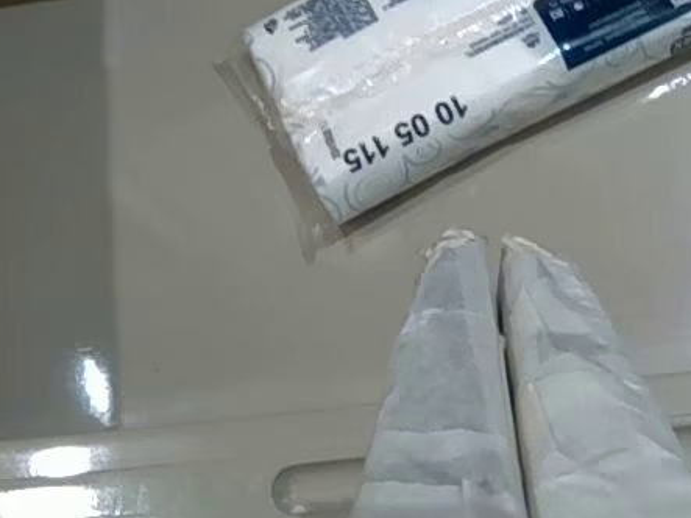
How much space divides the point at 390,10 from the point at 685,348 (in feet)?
0.639

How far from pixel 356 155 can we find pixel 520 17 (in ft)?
0.300

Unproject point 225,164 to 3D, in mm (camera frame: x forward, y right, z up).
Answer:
(486, -56, 44)

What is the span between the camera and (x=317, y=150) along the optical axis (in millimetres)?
439

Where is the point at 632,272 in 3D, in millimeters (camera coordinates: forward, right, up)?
(442, 126, -6)

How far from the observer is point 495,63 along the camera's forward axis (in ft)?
1.423

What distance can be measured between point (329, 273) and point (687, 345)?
0.161m

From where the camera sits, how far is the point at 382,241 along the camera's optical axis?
464 mm

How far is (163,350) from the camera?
46.9 cm

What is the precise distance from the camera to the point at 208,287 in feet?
1.550

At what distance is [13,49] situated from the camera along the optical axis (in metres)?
0.519

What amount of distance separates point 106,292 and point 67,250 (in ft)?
0.095

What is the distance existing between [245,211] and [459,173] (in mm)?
100

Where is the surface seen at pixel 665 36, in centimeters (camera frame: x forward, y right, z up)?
(43.5, 13.7, 9.5)

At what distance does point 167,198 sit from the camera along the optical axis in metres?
0.486

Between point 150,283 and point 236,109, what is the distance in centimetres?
9.2

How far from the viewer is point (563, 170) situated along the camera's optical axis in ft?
1.505

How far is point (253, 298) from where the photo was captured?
468 millimetres
